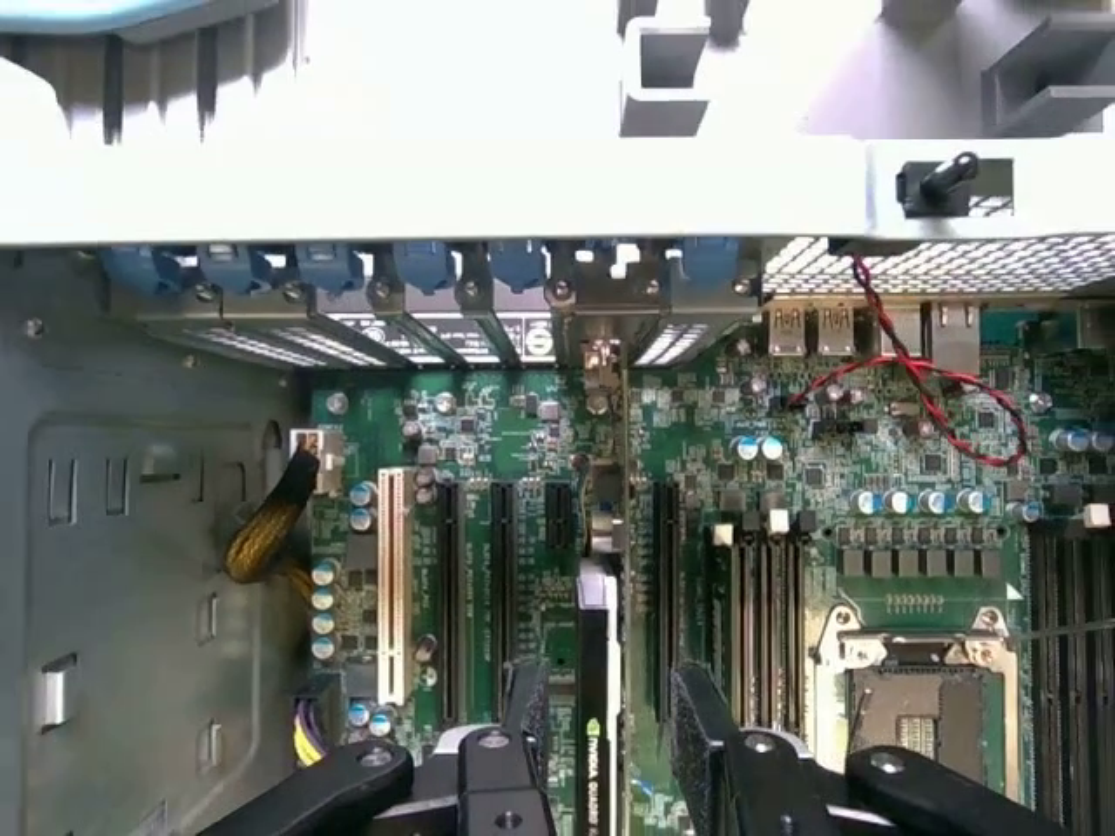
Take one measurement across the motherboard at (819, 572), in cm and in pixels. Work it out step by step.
Physical span ≈ 29.7 cm
Edge pixels: (313, 605), (1101, 555)
Span in pixels = √((1101 − 313)² + (605 − 555)²) = 790 px
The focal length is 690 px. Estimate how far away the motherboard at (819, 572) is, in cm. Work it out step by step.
Distance from the camera = focal length × physical span / span in pixels = 690 × 29.7 / 790 = 25.9 cm
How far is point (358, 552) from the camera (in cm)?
26.1
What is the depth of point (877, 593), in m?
0.26
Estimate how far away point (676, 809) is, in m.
0.26
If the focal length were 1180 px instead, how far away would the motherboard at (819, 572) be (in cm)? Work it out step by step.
Distance from the camera = focal length × physical span / span in pixels = 1180 × 29.7 / 790 = 44.4 cm
